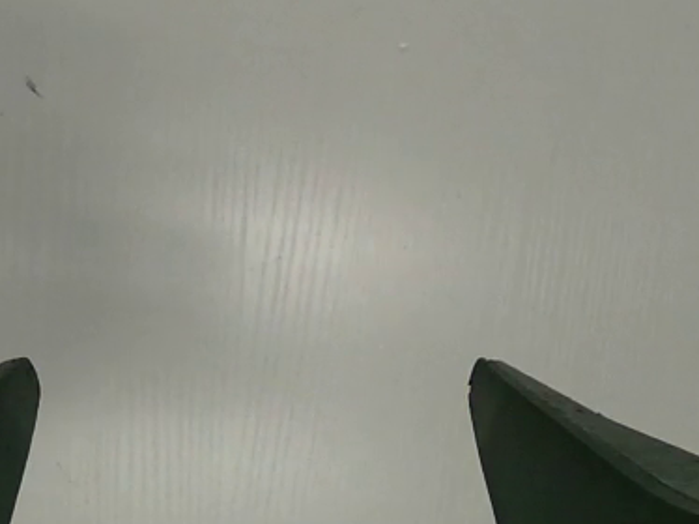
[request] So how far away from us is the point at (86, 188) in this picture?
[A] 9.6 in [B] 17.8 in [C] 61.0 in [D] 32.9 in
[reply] [A]
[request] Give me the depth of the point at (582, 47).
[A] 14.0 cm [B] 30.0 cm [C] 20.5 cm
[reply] [B]
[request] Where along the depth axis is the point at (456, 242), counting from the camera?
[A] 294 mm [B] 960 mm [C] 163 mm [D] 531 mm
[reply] [A]
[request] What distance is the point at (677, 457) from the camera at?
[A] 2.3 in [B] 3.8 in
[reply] [B]
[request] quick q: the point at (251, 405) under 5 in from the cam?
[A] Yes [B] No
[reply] [B]
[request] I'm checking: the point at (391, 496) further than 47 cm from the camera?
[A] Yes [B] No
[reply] [B]
